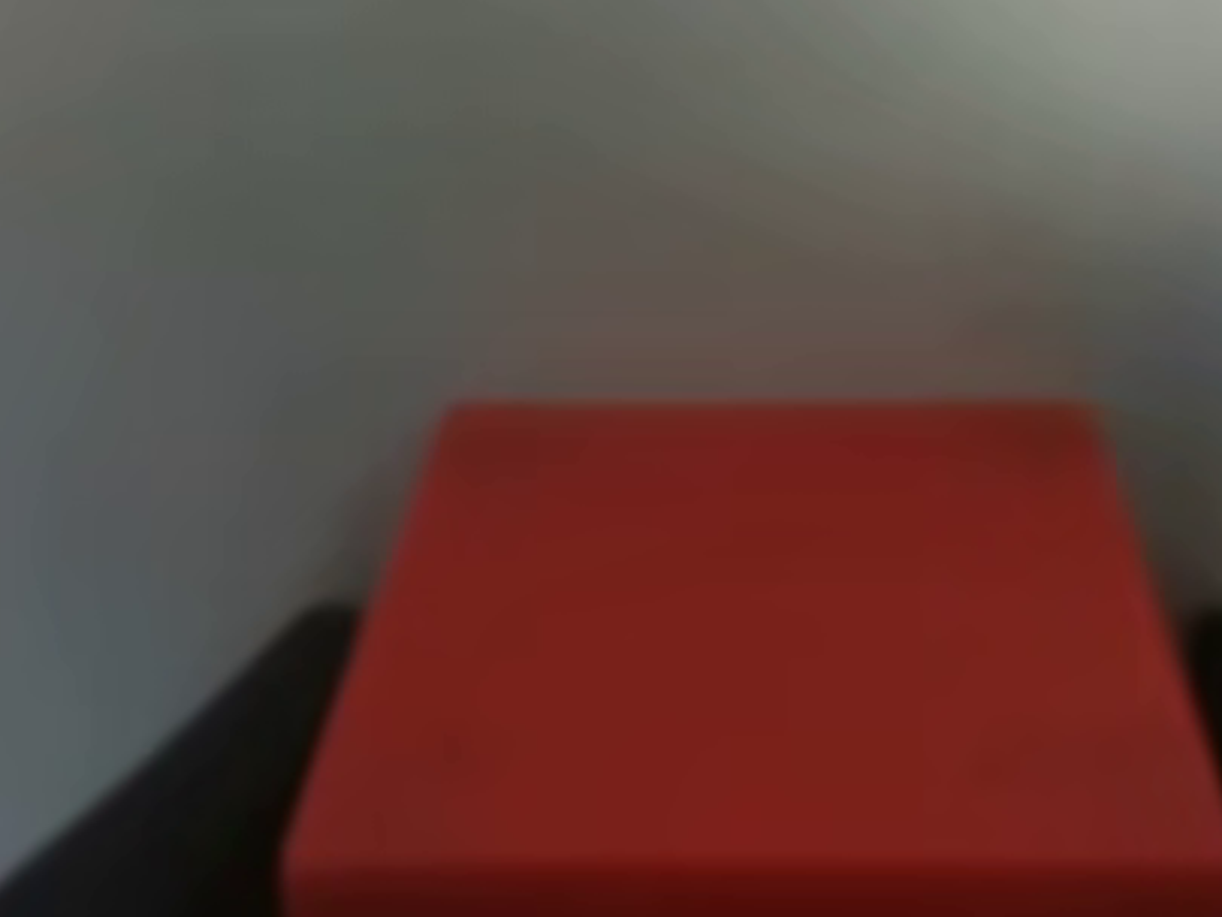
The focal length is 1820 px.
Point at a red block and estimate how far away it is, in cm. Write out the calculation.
Position in the image: (713, 677)
Edge pixels: (351, 675), (1181, 675)
Span in pixels = 1181 − 351 = 830 px
Actual span ≈ 4.3 cm
Distance from the camera = focal length × actual span / span in pixels = 1820 × 4.3 / 830 = 9.4 cm
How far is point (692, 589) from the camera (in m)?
0.101
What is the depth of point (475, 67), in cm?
10.7
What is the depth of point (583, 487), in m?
0.111
